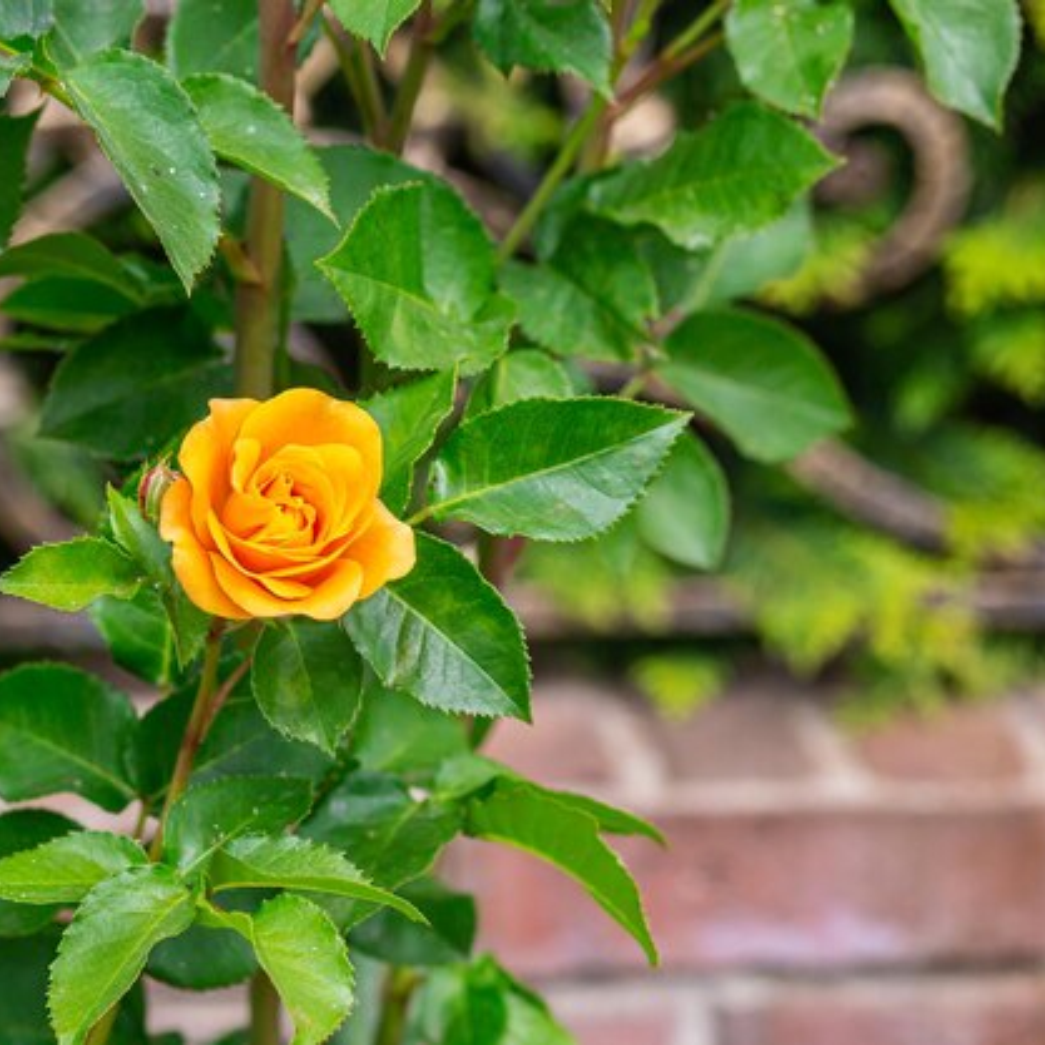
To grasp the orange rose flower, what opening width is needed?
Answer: About 5.4 cm.
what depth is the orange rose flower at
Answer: About 62.5 cm.
